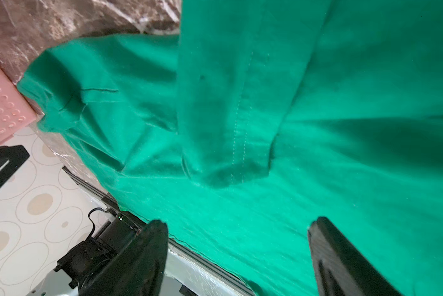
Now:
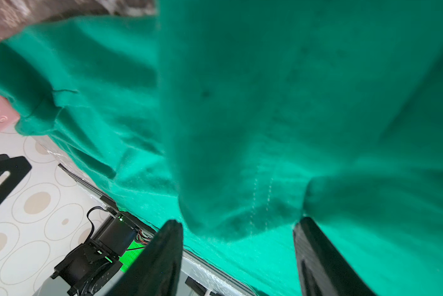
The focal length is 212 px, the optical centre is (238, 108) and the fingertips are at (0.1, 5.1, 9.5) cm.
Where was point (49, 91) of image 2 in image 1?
[77, 90]
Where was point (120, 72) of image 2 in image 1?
[144, 71]
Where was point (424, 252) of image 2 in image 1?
[346, 195]
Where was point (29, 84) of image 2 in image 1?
[63, 83]
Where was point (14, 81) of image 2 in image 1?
[52, 80]
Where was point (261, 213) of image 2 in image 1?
[239, 168]
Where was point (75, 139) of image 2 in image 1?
[92, 132]
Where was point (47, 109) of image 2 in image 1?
[76, 104]
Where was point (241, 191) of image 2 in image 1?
[224, 149]
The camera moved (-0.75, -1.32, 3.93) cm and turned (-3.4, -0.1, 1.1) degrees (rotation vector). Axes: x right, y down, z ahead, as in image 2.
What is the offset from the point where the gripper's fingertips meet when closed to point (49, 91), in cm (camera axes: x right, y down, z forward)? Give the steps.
In image 1: (77, 90)
Lens distortion: small
With the camera's turn undone = (77, 90) rotated by (3.4, 0.1, -1.1) degrees = (76, 80)
Parallax in x = 76 - 49 = 27 px
Pixels from centre = 76 - 238 = -162 px
Depth = (focal length · move right - pixels from centre · move ahead) / parallax = (212 · (-0.75) - (-162) · 3.93) / 27 = (-159 - (-636.66)) / 27 = 477.66 / 27 = 17.7 cm
Right of the camera = (x - centre x) · depth / focal length = (49 - 238) · 17.7 / 212 = -15.8 cm
Down from the camera = (y - centre y) · depth / focal length = (91 - 108) · 17.7 / 212 = -1.4 cm
Offset = (right, down, depth) - fingertips = (-15.8, -1.4, 17.7) - (0.1, 5.1, 9.5) = (-15.9, -6.5, 8.2) cm
Between the fingers? no
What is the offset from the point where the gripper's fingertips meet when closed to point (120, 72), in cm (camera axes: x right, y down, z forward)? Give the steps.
In image 1: (144, 71)
Lens distortion: small
With the camera's turn undone = (144, 71) rotated by (3.4, 0.1, -1.1) degrees = (142, 60)
Parallax in x = 142 - 120 = 22 px
Pixels from centre = 142 - 238 = -96 px
Depth = (focal length · move right - pixels from centre · move ahead) / parallax = (212 · (-0.75) - (-96) · 3.93) / 22 = (-159 - (-377.28)) / 22 = 218.28 / 22 = 9.9 cm
Right of the camera = (x - centre x) · depth / focal length = (120 - 238) · 9.9 / 212 = -5.5 cm
Down from the camera = (y - centre y) · depth / focal length = (72 - 108) · 9.9 / 212 = -1.7 cm
Offset = (right, down, depth) - fingertips = (-5.5, -1.7, 9.9) - (0.1, 5.1, 9.5) = (-5.6, -6.8, 0.4) cm
Between the fingers? no
